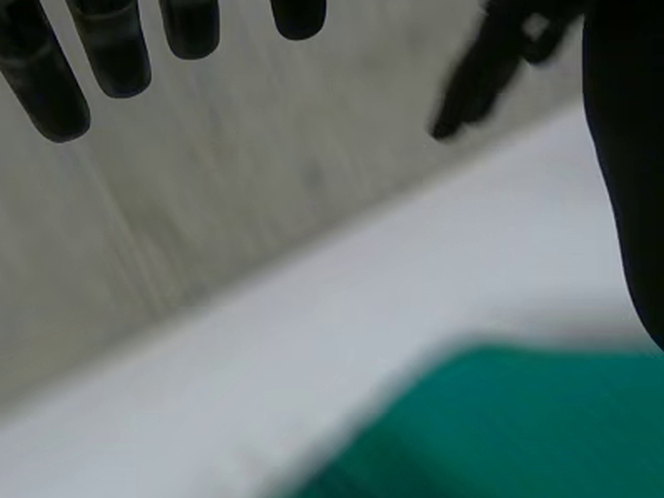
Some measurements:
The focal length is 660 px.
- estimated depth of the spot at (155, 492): 358 millimeters
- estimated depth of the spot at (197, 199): 672 millimeters
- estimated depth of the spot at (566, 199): 536 millimeters
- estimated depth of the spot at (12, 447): 516 millimeters
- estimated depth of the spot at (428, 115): 788 millimeters
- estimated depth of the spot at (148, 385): 519 millimeters
